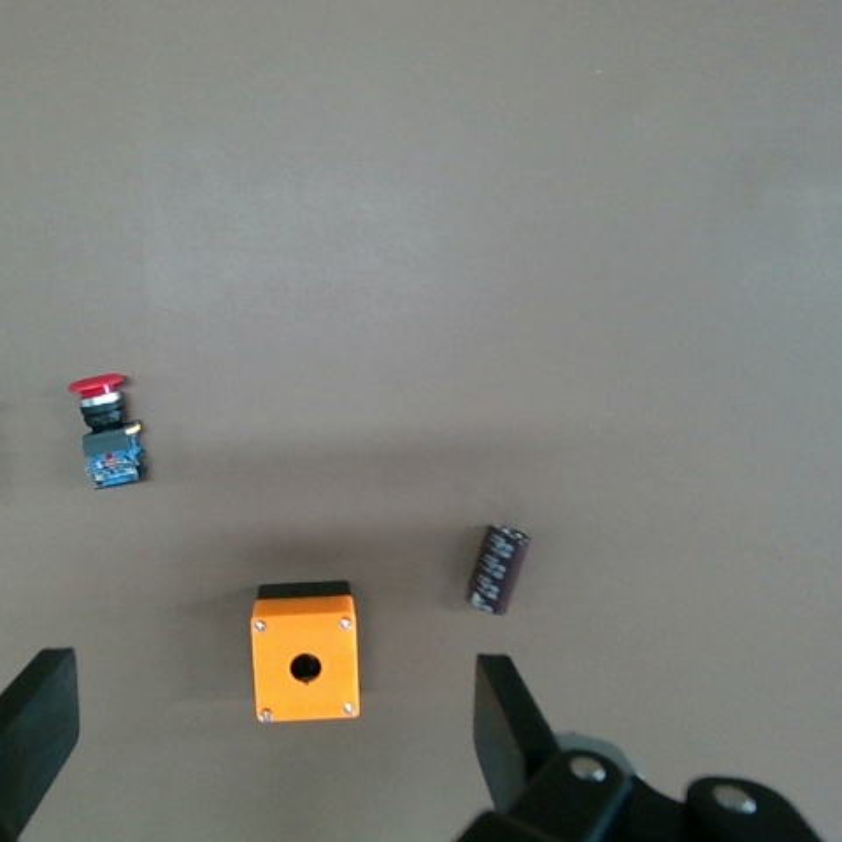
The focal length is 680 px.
Is the target, the red cap at (102,385), left or right of where the fingers are?
left
How far must the end effector move forward until its tips are level with the orange box at (306,621)?
292mm or so.
To get the red cap at (102,385) straight ahead of the gripper, up or down in its camera view?
Shift up.
if the hand moves 200mm straight ahead, does it still fall short of the red cap at (102,385)
yep
